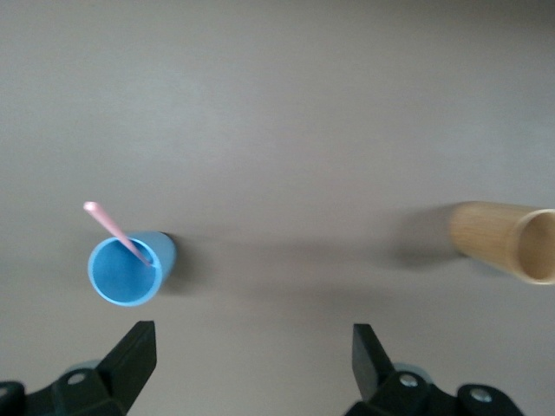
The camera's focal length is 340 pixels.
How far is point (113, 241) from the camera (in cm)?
37.0
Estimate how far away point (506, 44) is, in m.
0.455
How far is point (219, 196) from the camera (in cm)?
46.7
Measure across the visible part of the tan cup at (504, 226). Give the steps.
True size ≈ 7.9 cm
Endpoints: (500, 268), (507, 204)
Size in pixels = sqrt((507 - 500)^2 + (268 - 204)^2) = 64 px
